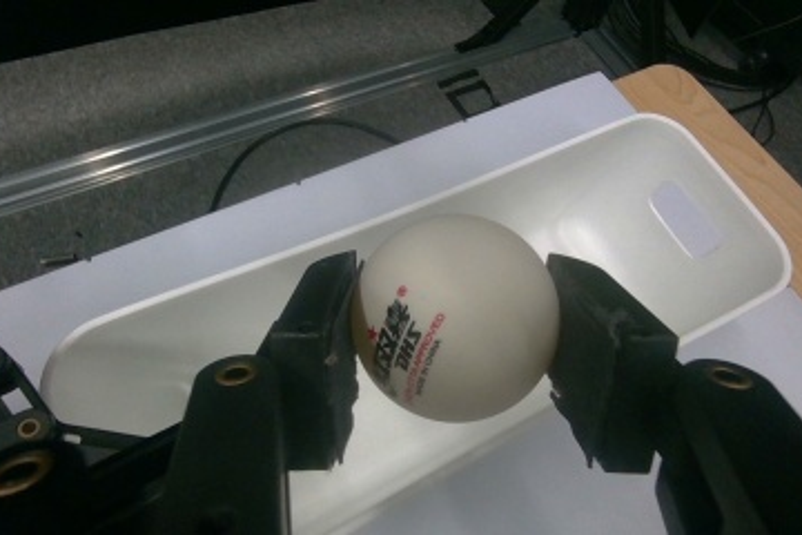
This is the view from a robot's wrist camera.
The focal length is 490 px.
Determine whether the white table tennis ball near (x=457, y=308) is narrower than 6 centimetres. yes
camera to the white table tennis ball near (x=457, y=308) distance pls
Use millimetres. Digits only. 81
